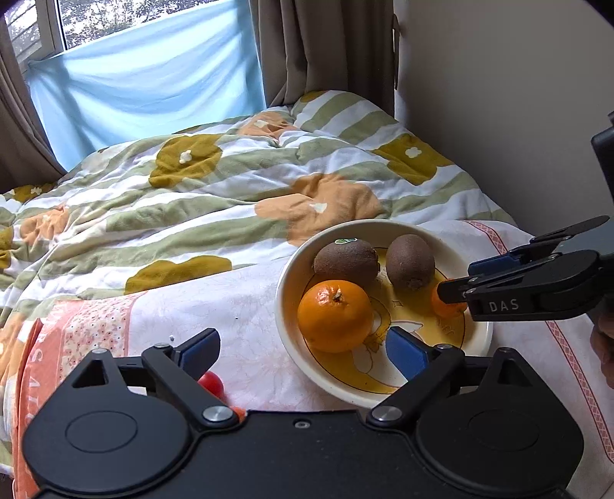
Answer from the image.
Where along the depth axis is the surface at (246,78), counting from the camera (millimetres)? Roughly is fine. 1143mm
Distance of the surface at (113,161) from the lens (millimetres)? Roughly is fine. 872mm
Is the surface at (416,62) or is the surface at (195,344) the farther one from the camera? The surface at (416,62)
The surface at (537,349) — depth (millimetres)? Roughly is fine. 218mm
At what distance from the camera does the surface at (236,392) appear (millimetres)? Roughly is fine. 225mm
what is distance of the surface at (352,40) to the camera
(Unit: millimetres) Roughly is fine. 940mm
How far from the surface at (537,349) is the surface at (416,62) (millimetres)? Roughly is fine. 1201mm
